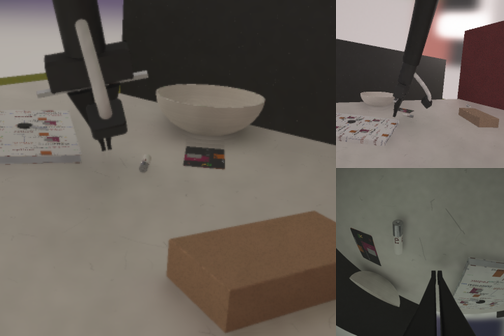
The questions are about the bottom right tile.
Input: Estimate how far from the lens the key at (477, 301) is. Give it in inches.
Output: ~6.0 in
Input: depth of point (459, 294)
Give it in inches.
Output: ~5.9 in
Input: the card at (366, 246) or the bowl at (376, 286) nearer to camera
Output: the card
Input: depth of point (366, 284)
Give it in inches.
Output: ~6.9 in
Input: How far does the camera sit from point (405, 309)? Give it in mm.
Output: ~569 mm
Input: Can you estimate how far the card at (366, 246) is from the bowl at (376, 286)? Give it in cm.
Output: ~9.4 cm
